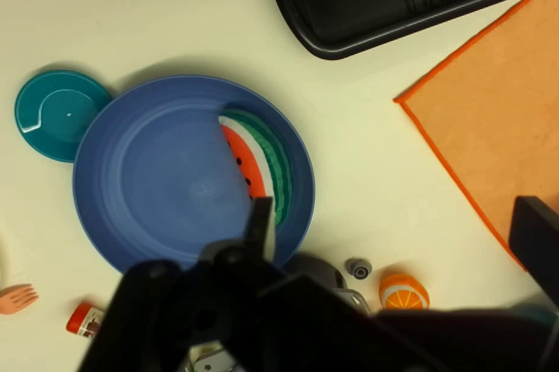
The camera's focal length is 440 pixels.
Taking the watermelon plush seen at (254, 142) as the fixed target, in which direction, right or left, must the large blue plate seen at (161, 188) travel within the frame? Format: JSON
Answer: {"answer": "right"}
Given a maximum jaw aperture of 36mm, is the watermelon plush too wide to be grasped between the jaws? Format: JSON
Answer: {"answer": true}
